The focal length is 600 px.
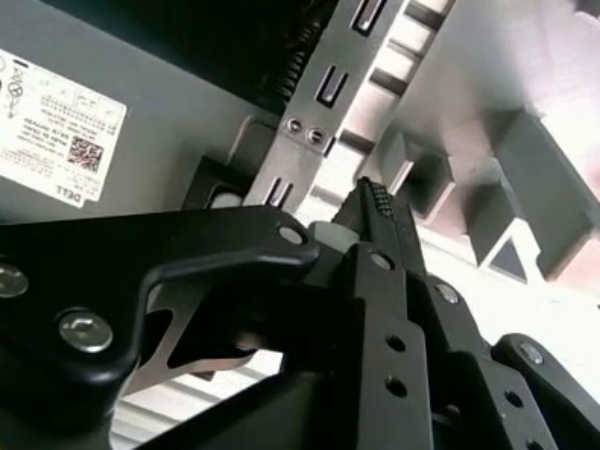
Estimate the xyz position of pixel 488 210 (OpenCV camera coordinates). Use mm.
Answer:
(113, -9, 357)

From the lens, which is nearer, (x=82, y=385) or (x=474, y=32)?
(x=82, y=385)

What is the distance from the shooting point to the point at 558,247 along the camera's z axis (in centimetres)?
22.6

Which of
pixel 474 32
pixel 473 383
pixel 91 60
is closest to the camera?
pixel 473 383

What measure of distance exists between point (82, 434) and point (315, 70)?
0.120 metres

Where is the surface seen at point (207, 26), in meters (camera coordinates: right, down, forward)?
(-0.035, -0.075, 0.235)

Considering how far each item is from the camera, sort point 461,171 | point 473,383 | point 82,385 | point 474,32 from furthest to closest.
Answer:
point 461,171 → point 474,32 → point 473,383 → point 82,385

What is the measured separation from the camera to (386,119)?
0.350 meters

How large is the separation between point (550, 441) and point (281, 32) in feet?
0.762

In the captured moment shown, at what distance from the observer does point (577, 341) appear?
16.41 inches

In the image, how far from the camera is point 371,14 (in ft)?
0.520

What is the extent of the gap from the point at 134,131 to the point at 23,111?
3.5 centimetres

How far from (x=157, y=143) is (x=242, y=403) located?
13.2 centimetres

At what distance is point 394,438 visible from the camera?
7.4 centimetres

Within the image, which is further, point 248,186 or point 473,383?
point 248,186

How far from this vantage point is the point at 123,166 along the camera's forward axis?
202 millimetres

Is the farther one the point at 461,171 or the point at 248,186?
the point at 461,171

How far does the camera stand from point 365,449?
0.070 meters

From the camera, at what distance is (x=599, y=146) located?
1.116 feet

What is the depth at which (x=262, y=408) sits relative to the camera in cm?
8.1

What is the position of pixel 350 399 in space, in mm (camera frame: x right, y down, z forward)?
(7, 23, 80)

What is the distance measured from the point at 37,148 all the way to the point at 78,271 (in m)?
0.132

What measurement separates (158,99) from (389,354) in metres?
0.128
